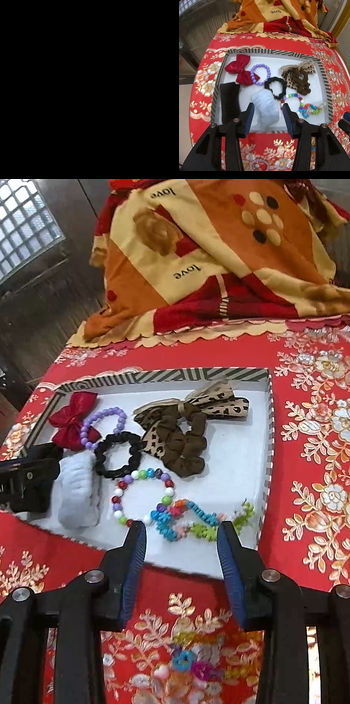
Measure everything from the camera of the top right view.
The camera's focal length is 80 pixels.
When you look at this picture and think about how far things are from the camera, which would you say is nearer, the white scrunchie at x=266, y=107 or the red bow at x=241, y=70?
the white scrunchie
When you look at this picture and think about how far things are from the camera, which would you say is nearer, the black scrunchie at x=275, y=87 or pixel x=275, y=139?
pixel x=275, y=139
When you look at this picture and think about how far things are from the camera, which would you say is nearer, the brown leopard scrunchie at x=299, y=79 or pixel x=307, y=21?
the brown leopard scrunchie at x=299, y=79
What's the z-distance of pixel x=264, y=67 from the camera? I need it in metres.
around 0.248 metres
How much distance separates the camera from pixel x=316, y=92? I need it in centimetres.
around 22.4 centimetres
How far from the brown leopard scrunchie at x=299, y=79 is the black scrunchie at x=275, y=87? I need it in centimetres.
around 7.4 centimetres
